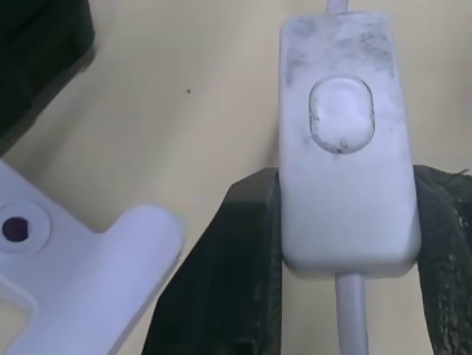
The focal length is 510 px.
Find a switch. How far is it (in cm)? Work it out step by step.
Location: (348, 147)
Endpoints: (308, 114), (374, 114)
Size in pixels = 374 - 308 = 66 px
Actual size: about 1.2 cm
Distance = focal length * actual size / size in pixels = 510 * 1.2 / 66 = 9.3 cm
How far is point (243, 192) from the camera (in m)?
0.085
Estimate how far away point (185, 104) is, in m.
0.245
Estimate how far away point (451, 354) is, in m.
0.072
